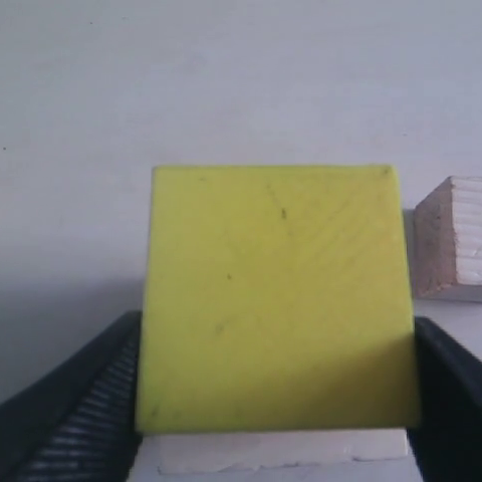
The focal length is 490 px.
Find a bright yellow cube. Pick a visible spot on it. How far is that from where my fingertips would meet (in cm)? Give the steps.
Where the fingertips would meet: pixel (284, 350), depth ≈ 12.0 cm
Bright yellow cube: pixel (277, 316), depth ≈ 9.8 cm
Ahead = object depth - fingertip depth = 9.8 - 12.0 = -2.2 cm
Right of the fingertips ≈ -0.2 cm
Down from the fingertips ≈ -1.2 cm
Straight-line distance = √(ahead² + right² + down²) = √((-2.2)² + (-0.2)² + (-1.2)²) = 2.5 cm
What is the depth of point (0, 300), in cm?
24.2
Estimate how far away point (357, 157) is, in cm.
27.4
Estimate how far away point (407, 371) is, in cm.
9.6
